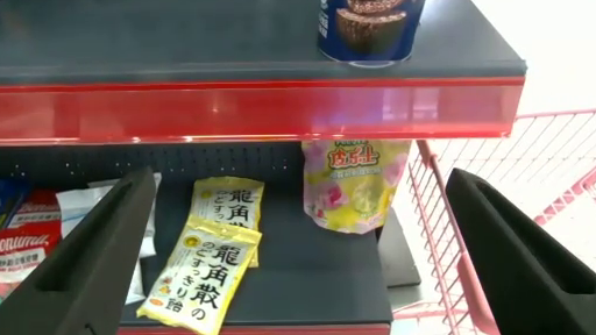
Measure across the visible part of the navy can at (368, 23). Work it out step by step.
Physical size ~ 6.0 cm
Edges: (319, 23), (418, 23)
Apparent size = 418 - 319 = 99 px
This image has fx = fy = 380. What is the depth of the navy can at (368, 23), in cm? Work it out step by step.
Depth = focal length * physical size / apparent size = 380 * 6.0 / 99 = 23.0 cm
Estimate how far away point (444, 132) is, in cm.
26.3
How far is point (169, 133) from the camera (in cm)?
25.7
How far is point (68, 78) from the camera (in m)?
0.25
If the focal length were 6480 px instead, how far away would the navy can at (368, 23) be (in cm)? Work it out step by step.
Depth = focal length * physical size / apparent size = 6480 * 6.0 / 99 = 392.7 cm
